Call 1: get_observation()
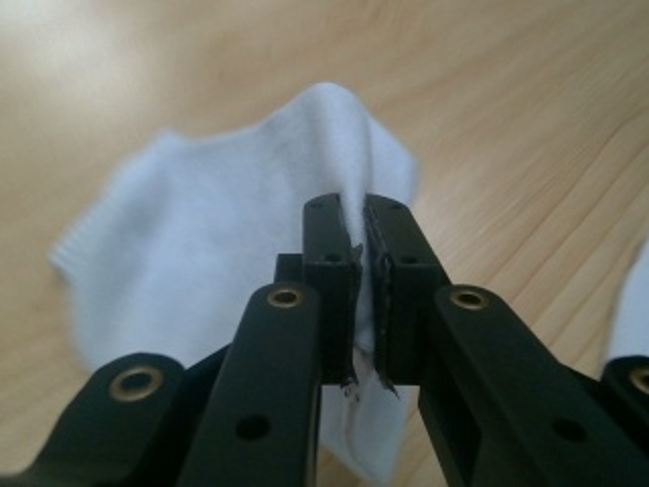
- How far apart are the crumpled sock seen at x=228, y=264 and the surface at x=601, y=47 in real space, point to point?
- about 0.225 meters
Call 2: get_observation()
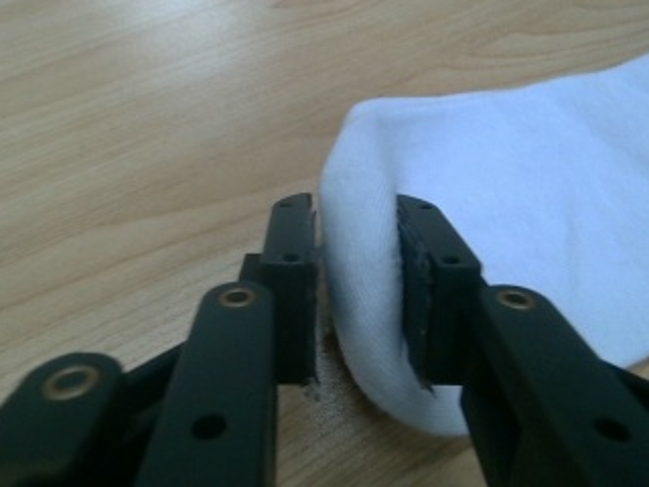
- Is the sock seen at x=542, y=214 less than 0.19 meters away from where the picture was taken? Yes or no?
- yes
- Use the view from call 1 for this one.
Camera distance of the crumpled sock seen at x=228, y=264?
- about 0.159 meters
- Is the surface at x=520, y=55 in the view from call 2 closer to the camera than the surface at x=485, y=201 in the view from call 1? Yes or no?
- yes
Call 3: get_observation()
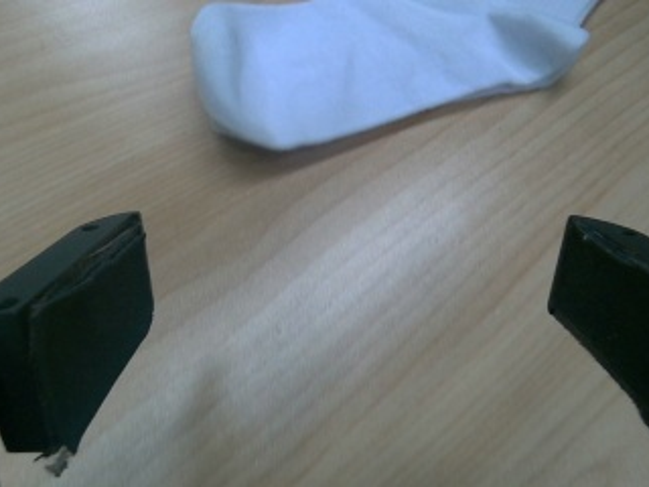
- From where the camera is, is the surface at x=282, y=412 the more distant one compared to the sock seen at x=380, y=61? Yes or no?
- no
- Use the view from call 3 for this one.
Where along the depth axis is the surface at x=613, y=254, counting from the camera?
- about 0.079 meters
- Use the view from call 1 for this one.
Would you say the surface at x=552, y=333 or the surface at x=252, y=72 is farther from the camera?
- the surface at x=252, y=72
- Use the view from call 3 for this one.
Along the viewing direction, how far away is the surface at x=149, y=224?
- about 0.159 meters
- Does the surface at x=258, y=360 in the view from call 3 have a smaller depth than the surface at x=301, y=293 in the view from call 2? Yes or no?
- no
